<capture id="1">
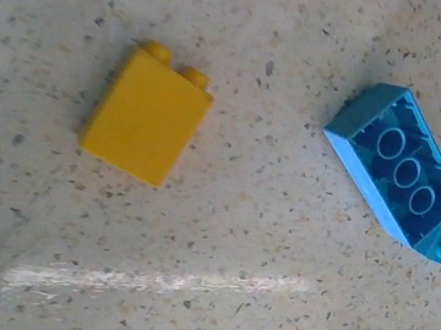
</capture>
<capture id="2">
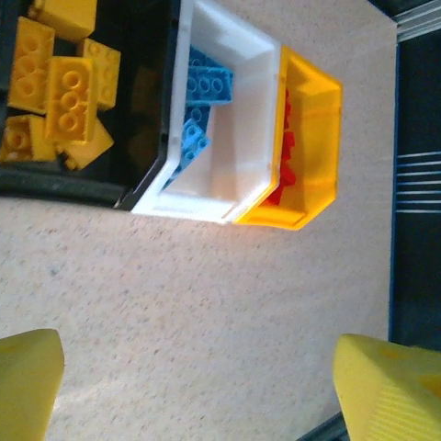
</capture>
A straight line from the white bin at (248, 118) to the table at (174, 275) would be 17.8 cm long.
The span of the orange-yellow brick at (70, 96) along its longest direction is 6.5 cm.
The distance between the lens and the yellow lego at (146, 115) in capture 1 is 16.0 cm.
